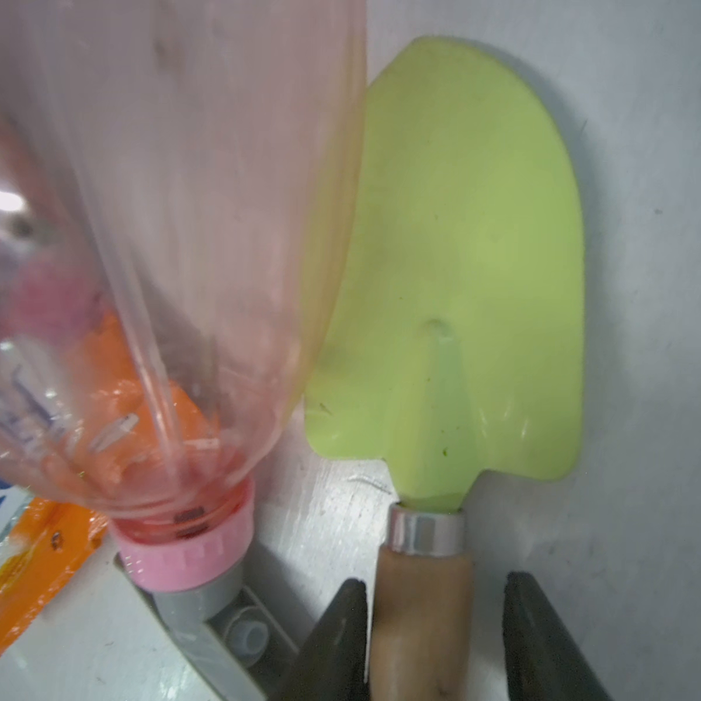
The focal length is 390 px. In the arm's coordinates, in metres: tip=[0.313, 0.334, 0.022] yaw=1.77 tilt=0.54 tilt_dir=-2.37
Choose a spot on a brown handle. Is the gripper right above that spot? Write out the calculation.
Brown handle: pixel (423, 607)
Spot straight below the gripper: (408, 587)
Offset right in the picture ≈ 0.006 m
Offset up in the picture ≈ 0.002 m
Picture right, in the arm's axes = (cos(yaw), sin(yaw)) = (cos(1.77), sin(1.77)) = (-0.198, 0.980)
Picture up, in the arm's axes = (-sin(yaw), cos(yaw)) = (-0.980, -0.198)
Move = offset right × picture right + offset up × picture up = 0.006 × (-0.198, 0.980) + 0.002 × (-0.980, -0.198) = (-0.003, 0.005) m
Target = tip + move = (0.313, 0.334) + (-0.003, 0.005) = (0.310, 0.339) m
Length of the move = √((-0.003)² + 0.005²) = 0.006 m
Lined up (within 0.02 m)? 0.006 < 0.02, so yes
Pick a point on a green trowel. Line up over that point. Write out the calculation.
Green trowel: pixel (459, 243)
Spot straight below the gripper: (408, 587)
Offset right in the picture ≈ 0.012 m
Offset up in the picture ≈ 0.077 m
Picture right, in the arm's axes = (cos(yaw), sin(yaw)) = (cos(1.77), sin(1.77)) = (-0.198, 0.980)
Picture up, in the arm's axes = (-sin(yaw), cos(yaw)) = (-0.980, -0.198)
Move = offset right × picture right + offset up × picture up = 0.012 × (-0.198, 0.980) + 0.077 × (-0.980, -0.198) = (-0.078, -0.003) m
Target = tip + move = (0.313, 0.334) + (-0.078, -0.003) = (0.235, 0.331) m
Length of the move = √((-0.078)² + (-0.003)²) = 0.078 m
Lined up before the move (within 0.02 m)? 0.078 ≥ 0.02, so no
